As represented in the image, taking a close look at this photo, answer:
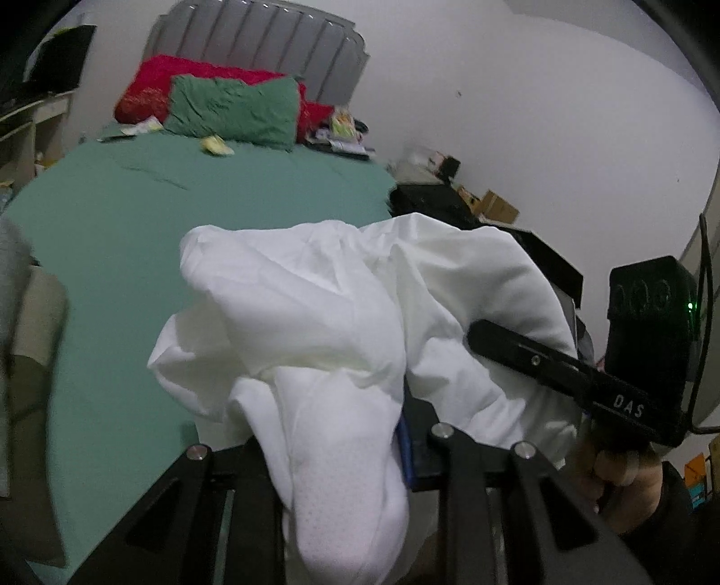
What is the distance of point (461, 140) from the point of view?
206.5cm

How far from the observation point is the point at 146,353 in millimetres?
236

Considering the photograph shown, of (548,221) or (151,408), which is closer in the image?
(151,408)

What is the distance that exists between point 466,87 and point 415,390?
2.740 meters

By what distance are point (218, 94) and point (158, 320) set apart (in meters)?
1.113

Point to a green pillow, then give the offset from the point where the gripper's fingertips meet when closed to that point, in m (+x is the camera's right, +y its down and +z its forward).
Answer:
(234, 113), offset (-0.496, -0.816, 0.706)

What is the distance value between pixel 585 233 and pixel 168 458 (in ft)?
6.974

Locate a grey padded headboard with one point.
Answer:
[257,50]

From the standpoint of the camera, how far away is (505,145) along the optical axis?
5.649 feet

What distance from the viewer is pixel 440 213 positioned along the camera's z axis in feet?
2.424

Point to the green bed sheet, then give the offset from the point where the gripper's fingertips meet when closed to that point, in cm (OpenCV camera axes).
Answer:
(135,216), offset (-41.8, -20.3, 24.6)

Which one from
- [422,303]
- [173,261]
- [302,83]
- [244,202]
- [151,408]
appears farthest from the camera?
[302,83]

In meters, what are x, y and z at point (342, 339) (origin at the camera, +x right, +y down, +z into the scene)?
(-0.005, 0.011, 0.091)

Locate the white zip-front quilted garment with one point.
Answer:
(342, 324)

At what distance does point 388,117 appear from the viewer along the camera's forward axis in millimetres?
1791

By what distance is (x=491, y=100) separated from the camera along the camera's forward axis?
1.699 metres

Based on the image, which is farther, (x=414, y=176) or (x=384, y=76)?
(x=414, y=176)

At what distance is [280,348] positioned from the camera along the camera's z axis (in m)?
0.087

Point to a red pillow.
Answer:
[149, 90]

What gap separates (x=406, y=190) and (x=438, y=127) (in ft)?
5.888

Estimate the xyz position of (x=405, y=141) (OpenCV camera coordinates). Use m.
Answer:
(0.406, -1.389, 2.016)

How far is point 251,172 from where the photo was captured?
0.692 m
